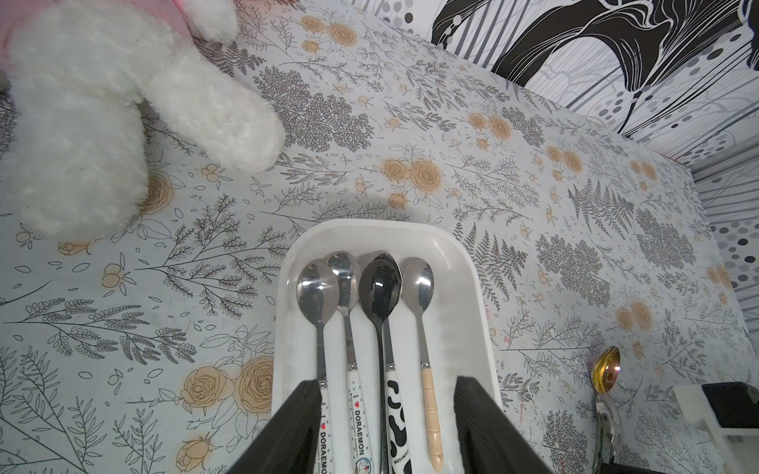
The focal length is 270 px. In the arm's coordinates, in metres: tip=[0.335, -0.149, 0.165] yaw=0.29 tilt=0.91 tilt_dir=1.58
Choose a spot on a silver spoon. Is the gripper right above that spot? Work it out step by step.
Silver spoon: at (344, 265)
Where the gripper would land: (325, 370)
Error right in the image ≈ 0.006 m
Error up in the image ≈ 0.080 m
Image right, in the arm's axes = (cos(yaw), sin(yaw)) = (cos(0.29), sin(0.29)) = (0.958, 0.286)
Image up, in the arm's axes = (-sin(yaw), cos(yaw)) = (-0.286, 0.958)
Move = error right × image right + error up × image up = 0.006 × (0.958, 0.286) + 0.080 × (-0.286, 0.958) = (-0.017, 0.078) m
Goal = tip + move = (0.335, -0.149) + (-0.017, 0.078) = (0.318, -0.071) m
Length of the move = √((-0.017)² + 0.078²) = 0.080 m
Lined up (within 0.02 m)? 0.080 ≥ 0.02, so no
